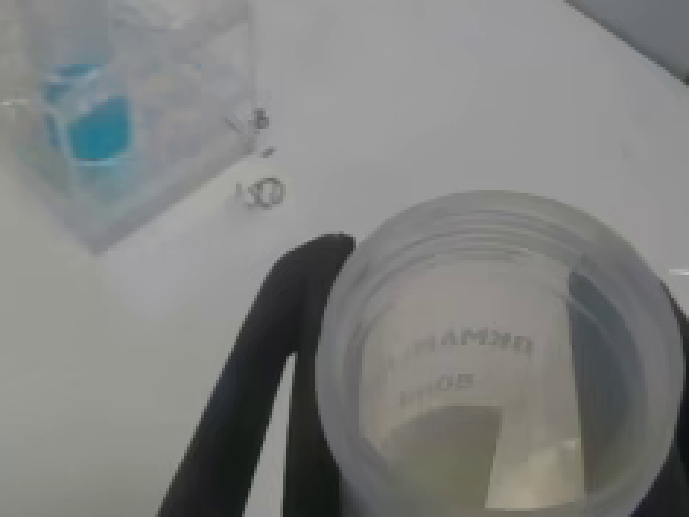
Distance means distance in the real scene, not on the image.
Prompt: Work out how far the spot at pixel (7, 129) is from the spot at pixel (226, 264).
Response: 11.2 cm

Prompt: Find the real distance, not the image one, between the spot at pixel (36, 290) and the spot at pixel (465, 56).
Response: 21.9 cm

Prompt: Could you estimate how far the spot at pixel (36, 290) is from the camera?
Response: 35.2 cm

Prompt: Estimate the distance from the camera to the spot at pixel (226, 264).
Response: 36.6 cm

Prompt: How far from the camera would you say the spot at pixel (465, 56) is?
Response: 44.4 cm

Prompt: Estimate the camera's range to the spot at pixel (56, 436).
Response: 31.9 cm

